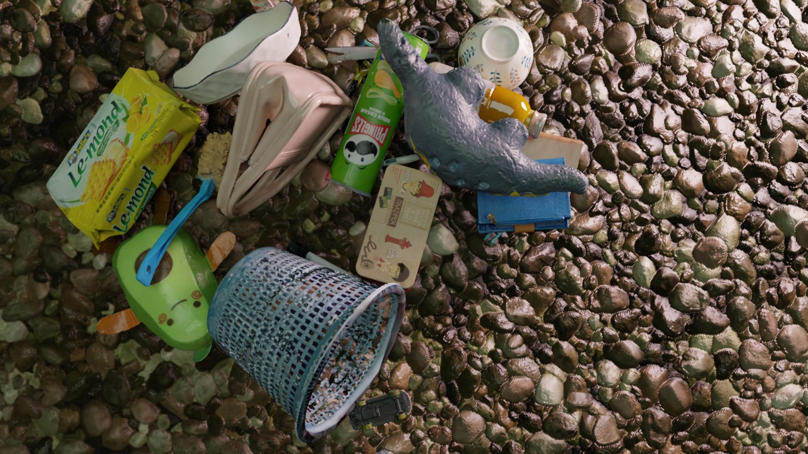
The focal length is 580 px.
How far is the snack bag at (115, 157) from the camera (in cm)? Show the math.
Edges: (170, 89), (75, 227)
Physical span: about 23.7 cm
Span in pixels = sqrt((170 - 75)^2 + (227 - 89)^2) = 168 px
Distance from the camera = focal length * physical span / span in pixels = 580 * 23.7 / 168 = 81.8 cm
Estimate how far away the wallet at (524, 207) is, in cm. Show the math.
Edges: (476, 195), (569, 195)
Physical span: about 13.5 cm
Span in pixels = 569 - 476 = 93 px
Distance from the camera = focal length * physical span / span in pixels = 580 * 13.5 / 93 = 84.2 cm
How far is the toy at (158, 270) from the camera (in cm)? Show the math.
Edges: (209, 179), (171, 346)
Physical span: about 24.4 cm
Span in pixels = sqrt((209 - 171)^2 + (346 - 179)^2) = 171 px
Distance from the camera = focal length * physical span / span in pixels = 580 * 24.4 / 171 = 82.8 cm
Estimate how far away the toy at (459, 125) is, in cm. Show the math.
Edges: (380, 20), (559, 191)
Physical span: about 33.6 cm
Span in pixels = sqrt((559 - 380)^2 + (191 - 20)^2) = 248 px
Distance from the camera = focal length * physical span / span in pixels = 580 * 33.6 / 248 = 78.6 cm
